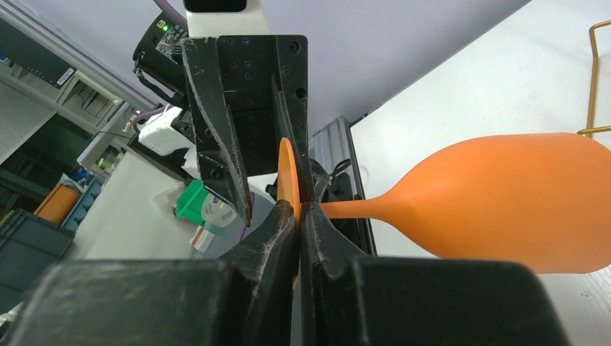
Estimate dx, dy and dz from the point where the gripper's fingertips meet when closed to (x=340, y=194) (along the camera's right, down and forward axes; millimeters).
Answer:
(72, 25, 430)

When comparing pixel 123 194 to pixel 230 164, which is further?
pixel 123 194

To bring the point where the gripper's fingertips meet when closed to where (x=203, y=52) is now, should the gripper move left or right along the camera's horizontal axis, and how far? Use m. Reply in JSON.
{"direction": "left", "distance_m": 0.059}

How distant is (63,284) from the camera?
3.2 centimetres

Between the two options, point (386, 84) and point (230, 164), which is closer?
point (230, 164)

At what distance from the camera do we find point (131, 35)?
609 millimetres

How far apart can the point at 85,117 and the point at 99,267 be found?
321.0 centimetres

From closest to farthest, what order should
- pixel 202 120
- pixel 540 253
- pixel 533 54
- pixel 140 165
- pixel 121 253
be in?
pixel 540 253
pixel 202 120
pixel 533 54
pixel 121 253
pixel 140 165

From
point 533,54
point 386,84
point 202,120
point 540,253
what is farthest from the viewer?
point 386,84

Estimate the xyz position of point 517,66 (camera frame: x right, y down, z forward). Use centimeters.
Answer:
(32.9, -16.1, 47.1)

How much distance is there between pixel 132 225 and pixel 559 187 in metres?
2.53

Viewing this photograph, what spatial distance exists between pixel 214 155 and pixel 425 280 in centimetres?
20.0

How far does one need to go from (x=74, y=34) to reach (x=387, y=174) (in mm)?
664

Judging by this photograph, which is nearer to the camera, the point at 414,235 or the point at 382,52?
the point at 414,235

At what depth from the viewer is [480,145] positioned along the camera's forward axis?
0.537 ft

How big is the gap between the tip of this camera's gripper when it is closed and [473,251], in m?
0.09

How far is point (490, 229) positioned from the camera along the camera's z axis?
0.487ft

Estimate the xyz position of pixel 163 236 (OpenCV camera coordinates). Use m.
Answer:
(-1.077, 0.502, 2.381)

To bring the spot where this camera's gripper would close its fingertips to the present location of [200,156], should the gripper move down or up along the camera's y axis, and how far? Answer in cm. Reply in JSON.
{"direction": "up", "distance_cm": 2.9}

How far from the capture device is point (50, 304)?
0.03m

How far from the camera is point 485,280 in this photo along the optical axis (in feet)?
0.11

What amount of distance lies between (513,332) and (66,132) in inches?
134.30

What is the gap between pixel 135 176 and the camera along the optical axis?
2513mm

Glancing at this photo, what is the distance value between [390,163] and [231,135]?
0.42m

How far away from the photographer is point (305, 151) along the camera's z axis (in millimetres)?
178

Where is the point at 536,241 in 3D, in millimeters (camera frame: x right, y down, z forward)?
(114, 34, 150)

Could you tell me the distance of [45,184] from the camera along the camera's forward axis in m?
2.48
